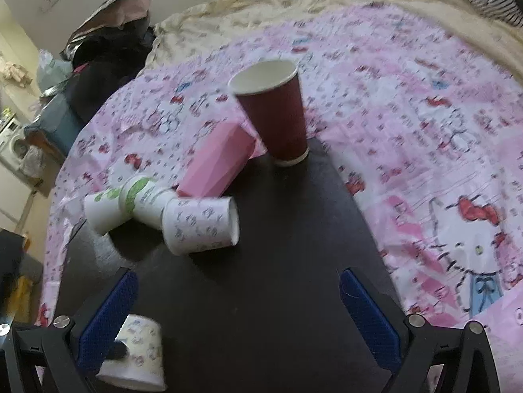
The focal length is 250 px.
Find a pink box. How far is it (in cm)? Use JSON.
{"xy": [227, 150], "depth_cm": 32.0}
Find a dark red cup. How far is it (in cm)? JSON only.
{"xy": [267, 89], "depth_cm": 23.8}
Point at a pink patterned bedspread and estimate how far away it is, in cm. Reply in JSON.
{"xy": [442, 149], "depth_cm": 23.6}
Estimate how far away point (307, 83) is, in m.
0.423
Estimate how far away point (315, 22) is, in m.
0.628
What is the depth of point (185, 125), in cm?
50.3
